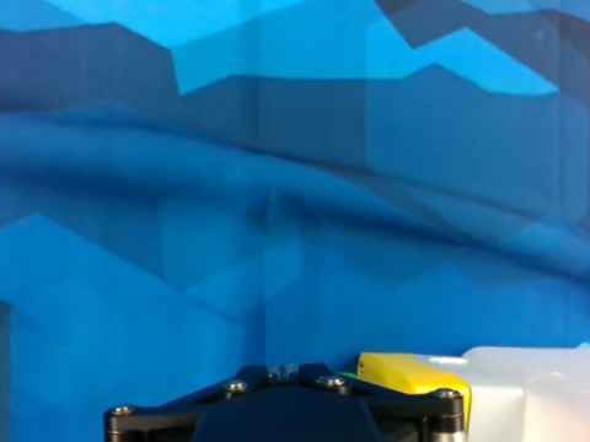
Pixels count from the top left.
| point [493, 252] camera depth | 35.8 cm. |
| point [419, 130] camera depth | 34.8 cm. |
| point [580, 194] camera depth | 38.7 cm. |
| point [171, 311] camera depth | 30.5 cm. |
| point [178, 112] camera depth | 30.3 cm. |
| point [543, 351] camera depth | 36.2 cm. |
